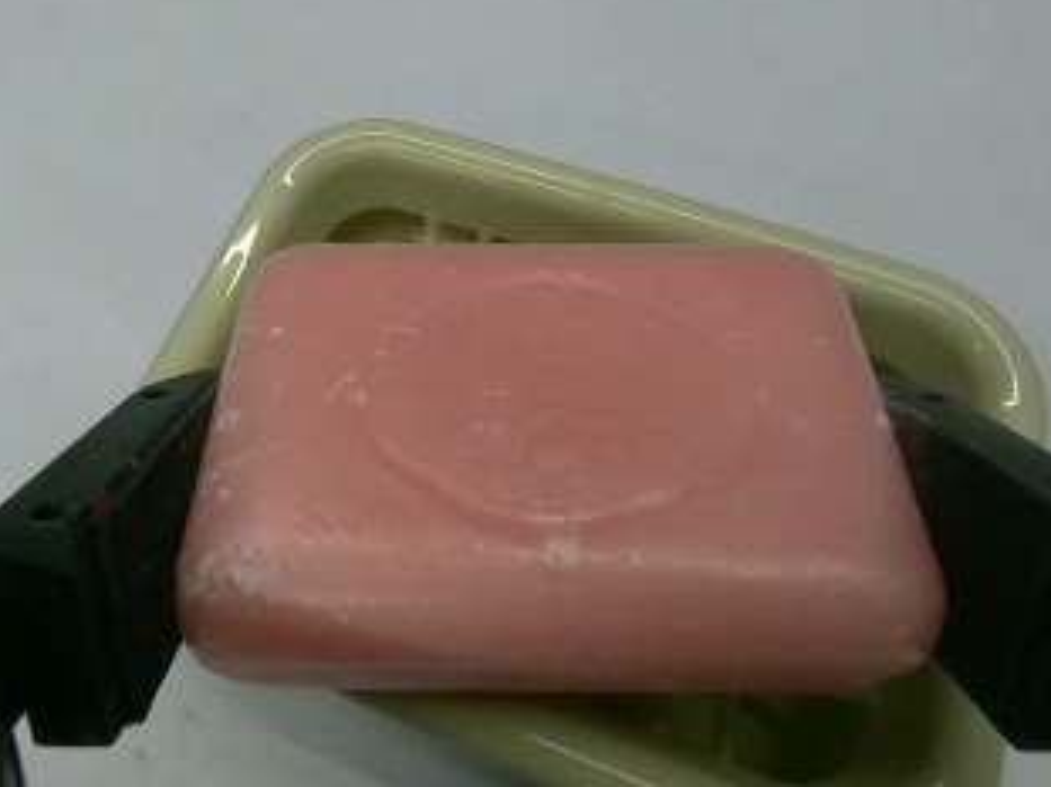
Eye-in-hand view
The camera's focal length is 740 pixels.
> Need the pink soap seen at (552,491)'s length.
Judging from the image, the pink soap seen at (552,491) is about 71 millimetres long.
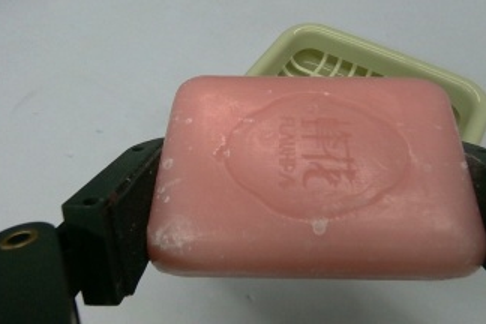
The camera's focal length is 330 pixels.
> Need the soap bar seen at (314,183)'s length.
Judging from the image, the soap bar seen at (314,183) is about 74 millimetres long.
